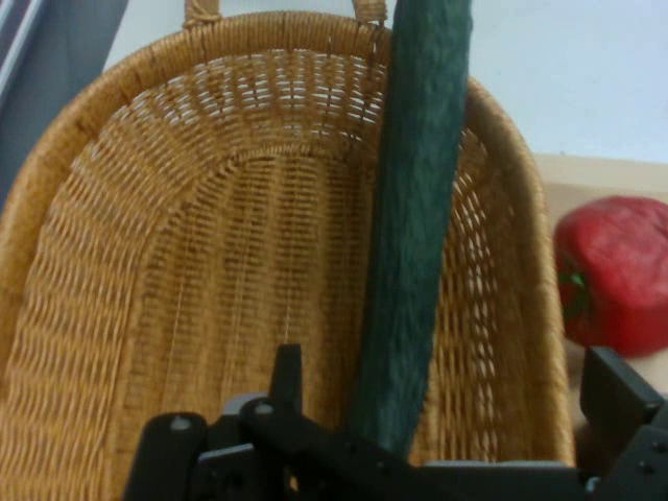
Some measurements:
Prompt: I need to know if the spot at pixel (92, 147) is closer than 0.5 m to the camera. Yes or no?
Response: yes

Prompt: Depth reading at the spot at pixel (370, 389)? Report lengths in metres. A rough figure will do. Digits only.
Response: 0.30

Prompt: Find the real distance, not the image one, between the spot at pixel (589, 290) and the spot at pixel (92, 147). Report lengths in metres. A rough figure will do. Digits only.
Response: 0.27

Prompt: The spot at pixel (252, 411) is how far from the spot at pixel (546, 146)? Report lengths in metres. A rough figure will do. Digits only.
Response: 0.33

